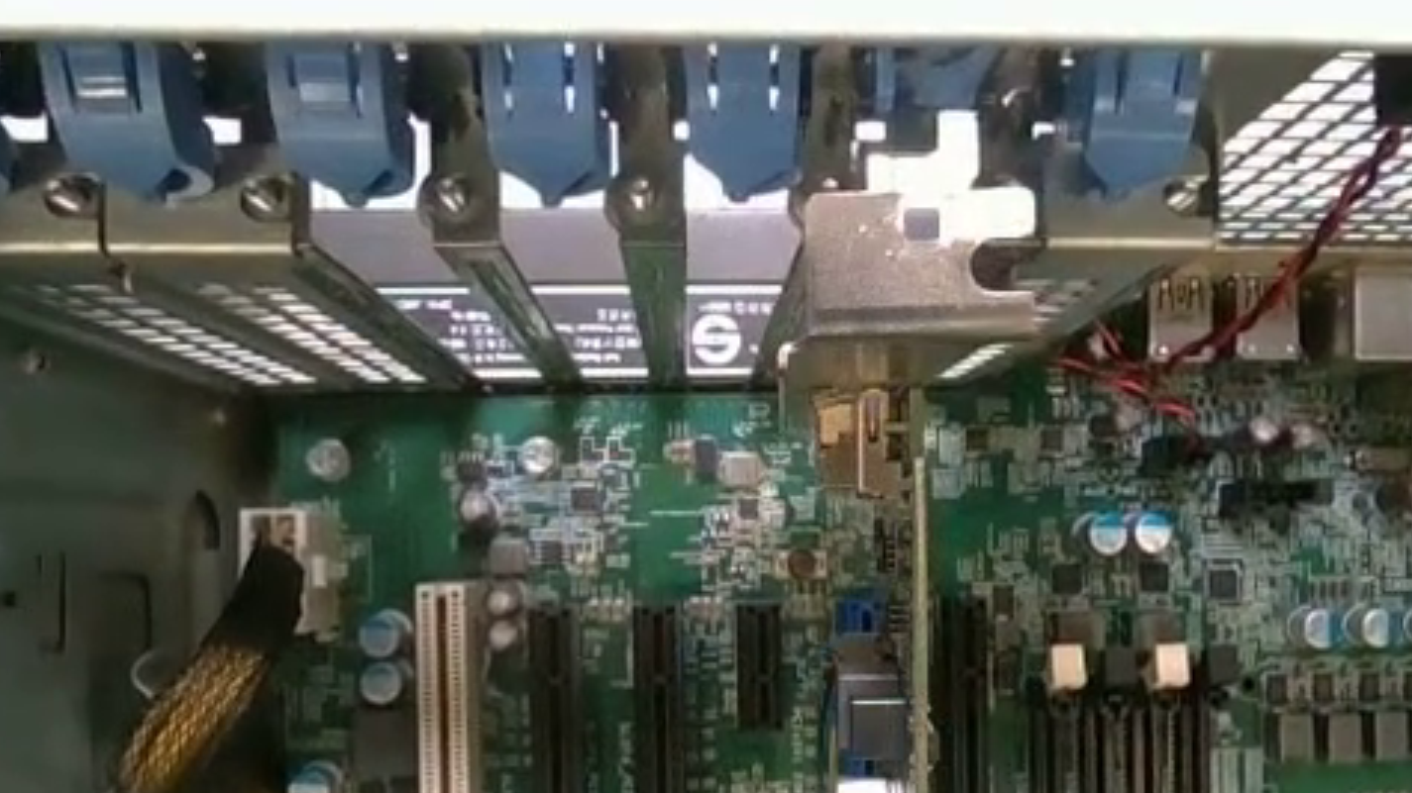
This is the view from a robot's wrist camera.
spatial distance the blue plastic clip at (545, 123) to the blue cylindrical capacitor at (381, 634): 14 cm.
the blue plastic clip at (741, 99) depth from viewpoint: 12 cm.
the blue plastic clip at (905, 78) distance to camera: 12 cm.
